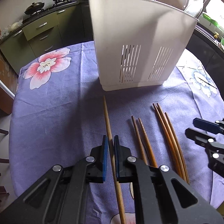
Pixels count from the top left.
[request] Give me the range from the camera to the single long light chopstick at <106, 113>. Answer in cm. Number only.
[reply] 16.1
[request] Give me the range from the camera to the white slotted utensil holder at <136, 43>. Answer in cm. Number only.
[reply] 10.5
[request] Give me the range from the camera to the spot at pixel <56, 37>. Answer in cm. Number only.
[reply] 112.2
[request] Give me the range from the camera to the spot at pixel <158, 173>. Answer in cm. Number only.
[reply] 6.2
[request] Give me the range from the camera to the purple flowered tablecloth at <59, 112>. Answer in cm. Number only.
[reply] 17.3
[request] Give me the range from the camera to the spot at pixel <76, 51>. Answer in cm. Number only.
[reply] 25.5
